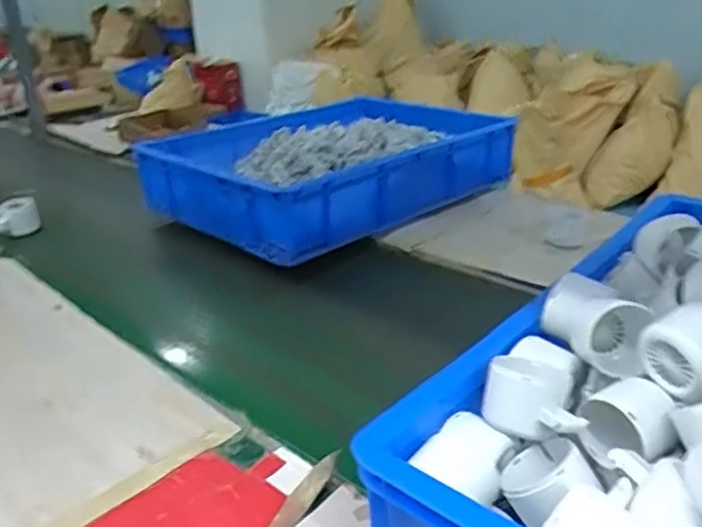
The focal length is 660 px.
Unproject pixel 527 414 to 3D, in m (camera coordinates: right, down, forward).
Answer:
(0.123, 0.105, 0.461)

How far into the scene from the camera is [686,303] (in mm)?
483

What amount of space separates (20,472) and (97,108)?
145.2 centimetres

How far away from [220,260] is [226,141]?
0.733ft

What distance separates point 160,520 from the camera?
0.56m

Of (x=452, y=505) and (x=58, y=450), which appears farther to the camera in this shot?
(x=58, y=450)

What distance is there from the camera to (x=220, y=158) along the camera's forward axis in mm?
1238

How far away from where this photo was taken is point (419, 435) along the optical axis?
47.7 cm

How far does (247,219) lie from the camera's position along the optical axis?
103.4 centimetres

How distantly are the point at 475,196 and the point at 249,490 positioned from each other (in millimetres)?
767

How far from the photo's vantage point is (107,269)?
1.34m

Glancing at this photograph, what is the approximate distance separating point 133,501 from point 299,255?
0.44 m

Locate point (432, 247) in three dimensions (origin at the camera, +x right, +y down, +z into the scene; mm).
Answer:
(126, -24, 1016)

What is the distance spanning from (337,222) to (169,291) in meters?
0.47

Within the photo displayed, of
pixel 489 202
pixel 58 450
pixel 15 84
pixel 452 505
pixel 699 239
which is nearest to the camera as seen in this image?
pixel 452 505

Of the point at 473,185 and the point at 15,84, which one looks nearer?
the point at 473,185

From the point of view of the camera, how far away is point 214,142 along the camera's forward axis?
1.20m

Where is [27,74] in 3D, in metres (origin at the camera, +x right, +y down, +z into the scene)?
(-1.068, -0.622, 2.185)

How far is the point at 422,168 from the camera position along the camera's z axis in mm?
1059

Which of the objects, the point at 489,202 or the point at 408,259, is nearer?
the point at 408,259

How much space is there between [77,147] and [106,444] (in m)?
1.36

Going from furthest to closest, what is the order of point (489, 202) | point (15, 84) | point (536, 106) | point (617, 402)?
point (536, 106)
point (15, 84)
point (489, 202)
point (617, 402)

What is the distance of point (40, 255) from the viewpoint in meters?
1.28
